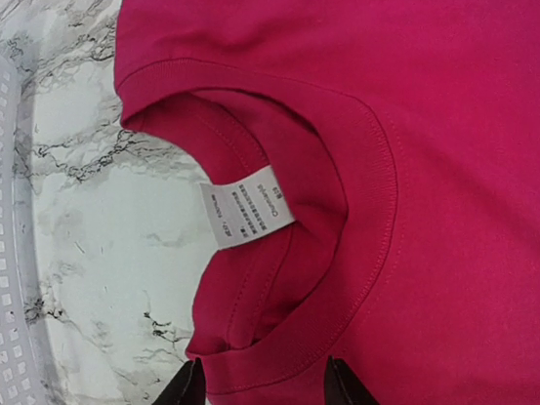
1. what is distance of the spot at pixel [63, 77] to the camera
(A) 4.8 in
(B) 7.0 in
B
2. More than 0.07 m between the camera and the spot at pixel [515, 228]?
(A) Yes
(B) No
A
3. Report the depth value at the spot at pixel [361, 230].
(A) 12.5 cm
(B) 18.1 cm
A
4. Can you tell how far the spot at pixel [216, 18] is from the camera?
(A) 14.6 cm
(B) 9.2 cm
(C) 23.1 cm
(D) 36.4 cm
A
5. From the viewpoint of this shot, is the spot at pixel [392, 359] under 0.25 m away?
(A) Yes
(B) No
A
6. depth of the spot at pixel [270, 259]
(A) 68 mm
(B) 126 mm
B
